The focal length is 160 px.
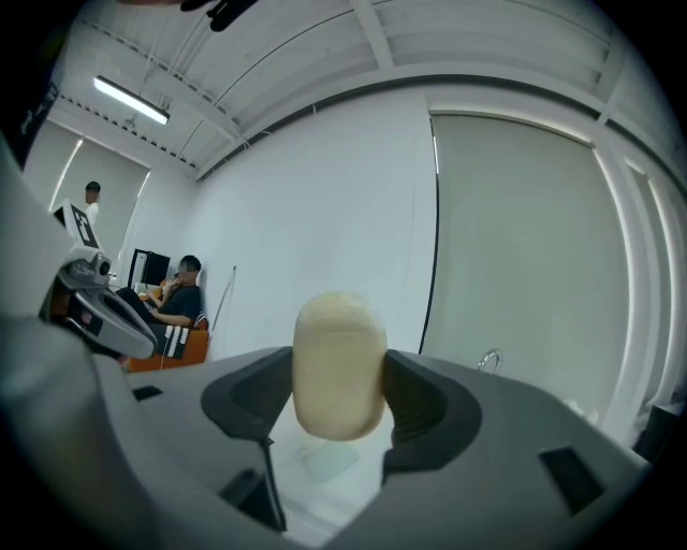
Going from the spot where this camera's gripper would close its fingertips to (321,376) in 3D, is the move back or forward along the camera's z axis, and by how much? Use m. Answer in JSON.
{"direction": "back", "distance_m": 0.028}

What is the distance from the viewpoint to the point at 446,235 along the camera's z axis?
0.697 metres

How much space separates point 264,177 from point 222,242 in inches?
26.96

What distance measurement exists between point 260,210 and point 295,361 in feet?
4.165

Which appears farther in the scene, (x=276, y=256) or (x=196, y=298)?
(x=196, y=298)

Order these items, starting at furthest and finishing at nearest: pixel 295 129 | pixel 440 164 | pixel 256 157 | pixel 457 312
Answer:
pixel 256 157 → pixel 295 129 → pixel 440 164 → pixel 457 312

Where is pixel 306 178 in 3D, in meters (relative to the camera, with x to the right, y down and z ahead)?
(-0.227, -0.599, 0.940)

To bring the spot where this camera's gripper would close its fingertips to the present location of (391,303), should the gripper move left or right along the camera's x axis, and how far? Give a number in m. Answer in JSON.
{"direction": "right", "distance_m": 0.195}

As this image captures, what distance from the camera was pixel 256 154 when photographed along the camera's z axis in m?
1.407

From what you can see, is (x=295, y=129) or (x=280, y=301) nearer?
(x=280, y=301)

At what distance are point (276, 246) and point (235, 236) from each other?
0.555 meters

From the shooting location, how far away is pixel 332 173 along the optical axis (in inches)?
33.74

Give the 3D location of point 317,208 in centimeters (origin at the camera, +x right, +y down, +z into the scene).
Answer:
(-13.5, -34.8, 84.6)

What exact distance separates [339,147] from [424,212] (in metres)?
0.705

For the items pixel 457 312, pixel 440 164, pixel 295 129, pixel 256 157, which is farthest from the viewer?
pixel 256 157

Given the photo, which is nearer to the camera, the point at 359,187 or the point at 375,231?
the point at 375,231

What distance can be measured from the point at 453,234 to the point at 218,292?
1661 millimetres

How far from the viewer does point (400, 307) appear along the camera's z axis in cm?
58.0

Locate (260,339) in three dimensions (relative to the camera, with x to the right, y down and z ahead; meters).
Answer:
(-0.477, 0.394, 0.851)

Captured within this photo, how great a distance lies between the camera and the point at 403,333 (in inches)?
21.97

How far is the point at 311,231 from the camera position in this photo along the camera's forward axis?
82.9cm

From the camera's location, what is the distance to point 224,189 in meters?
1.554

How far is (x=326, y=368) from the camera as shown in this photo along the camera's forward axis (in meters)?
0.080

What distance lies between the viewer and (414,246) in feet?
1.968

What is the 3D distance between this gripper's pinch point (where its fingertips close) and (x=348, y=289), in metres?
0.578

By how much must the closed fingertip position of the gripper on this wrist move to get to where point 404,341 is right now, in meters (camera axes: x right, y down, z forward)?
(0.236, 0.199, 0.444)

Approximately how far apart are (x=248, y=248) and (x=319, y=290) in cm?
68.6
